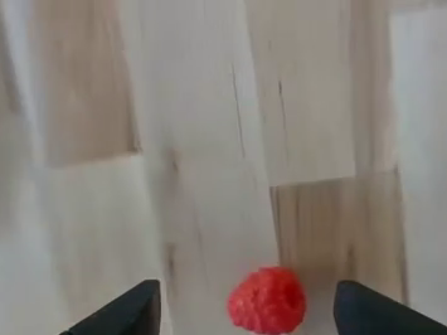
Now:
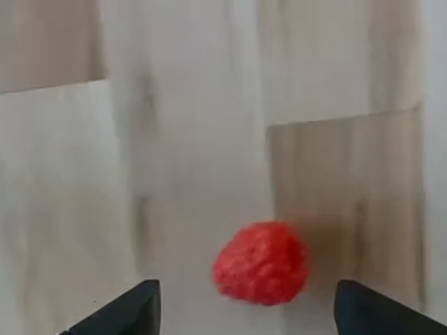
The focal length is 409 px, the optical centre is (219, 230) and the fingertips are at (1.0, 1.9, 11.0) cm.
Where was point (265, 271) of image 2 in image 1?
[266, 310]
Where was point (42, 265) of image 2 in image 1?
[90, 302]
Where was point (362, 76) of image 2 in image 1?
[347, 144]
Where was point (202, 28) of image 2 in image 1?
[215, 108]
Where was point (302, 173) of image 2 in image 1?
[301, 225]
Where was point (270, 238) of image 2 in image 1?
[271, 282]
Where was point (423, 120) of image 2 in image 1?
[401, 179]
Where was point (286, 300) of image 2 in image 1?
[288, 331]
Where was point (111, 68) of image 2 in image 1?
[143, 143]
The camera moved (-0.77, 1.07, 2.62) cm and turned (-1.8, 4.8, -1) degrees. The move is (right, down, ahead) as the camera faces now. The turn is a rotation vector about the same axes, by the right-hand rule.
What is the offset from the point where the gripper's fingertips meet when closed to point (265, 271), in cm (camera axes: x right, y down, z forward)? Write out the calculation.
In image 1: (266, 310)
Lens distortion: small
Without the rotation = (266, 310) rotated by (1.8, -4.8, 1) degrees = (230, 297)
Shift in x = 230 - 265 = -35 px
Pixels from centre = 230 - 219 = 11 px
Depth = (focal length * move right - pixels from centre * move ahead) / shift = (409 * (-0.77) - 11 * 2.62) / (-35) = (-314.93 - 28.82) / (-35) = -343.75 / (-35) = 9.8 cm
Right of the camera = (x - centre x) * depth / focal length = (265 - 219) * 9.8 / 409 = 1.1 cm
Down from the camera = (y - centre y) * depth / focal length = (271 - 230) * 9.8 / 409 = 1.0 cm
Offset = (right, down, depth) - fingertips = (1.1, 1.0, 9.8) - (1.0, 1.9, 11.0) = (0.1, -0.9, -1.2) cm
Between the fingers? maybe
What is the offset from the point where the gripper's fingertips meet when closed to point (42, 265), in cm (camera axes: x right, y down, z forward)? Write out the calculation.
In image 1: (90, 302)
Lens distortion: small
Without the rotation = (90, 302) rotated by (1.8, -4.8, 1) degrees = (51, 288)
Shift in y = 288 - 265 = 23 px
Pixels from centre = 288 - 230 = 58 px
Depth = (focal length * move down - pixels from centre * move ahead) / shift = (409 * 1.07 - 58 * 2.62) / 23 = (437.63 - 151.96) / 23 = 285.67 / 23 = 12.4 cm
Right of the camera = (x - centre x) * depth / focal length = (42 - 219) * 12.4 / 409 = -5.4 cm
Down from the camera = (y - centre y) * depth / focal length = (265 - 230) * 12.4 / 409 = 1.1 cm
Offset = (right, down, depth) - fingertips = (-5.4, 1.1, 12.4) - (1.0, 1.9, 11.0) = (-6.4, -0.8, 1.4) cm
Between the fingers? no
